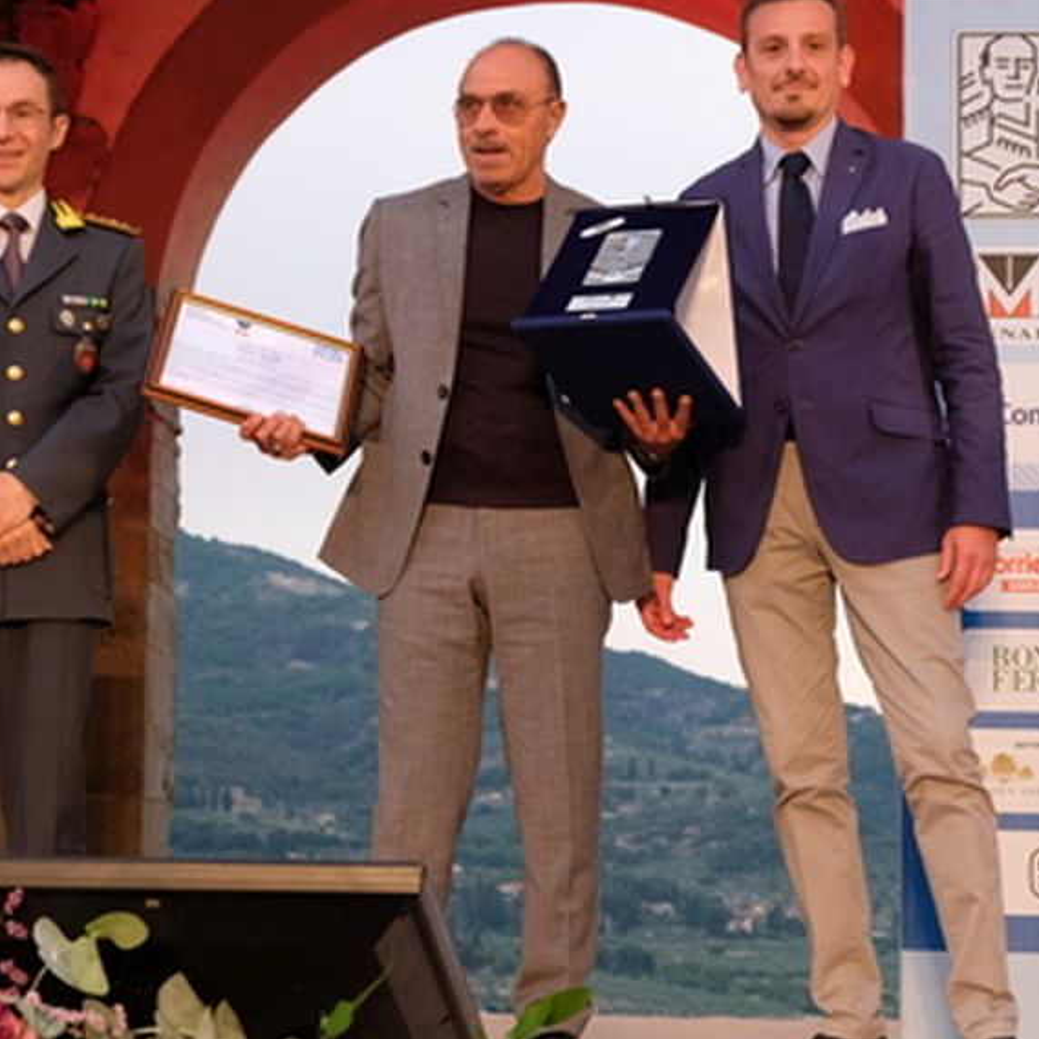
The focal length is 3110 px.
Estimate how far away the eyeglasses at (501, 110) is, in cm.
517.1
